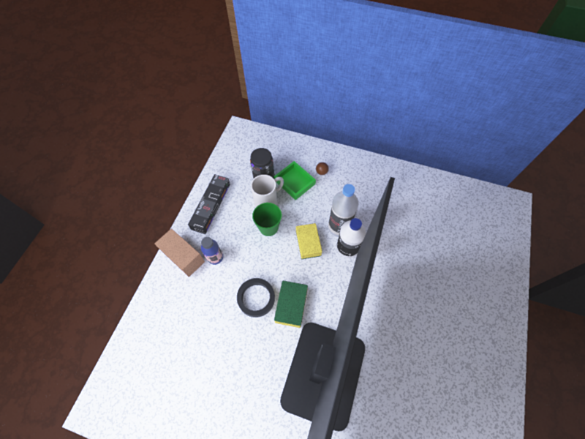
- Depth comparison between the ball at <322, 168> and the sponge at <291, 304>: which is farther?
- The ball
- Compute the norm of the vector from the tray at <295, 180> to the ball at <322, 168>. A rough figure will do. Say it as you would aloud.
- Nine centimetres
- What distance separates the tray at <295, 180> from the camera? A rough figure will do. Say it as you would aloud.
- One hundred fourteen centimetres
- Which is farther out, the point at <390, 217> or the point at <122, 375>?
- The point at <390, 217>
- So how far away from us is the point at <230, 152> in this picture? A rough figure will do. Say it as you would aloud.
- One hundred twenty centimetres
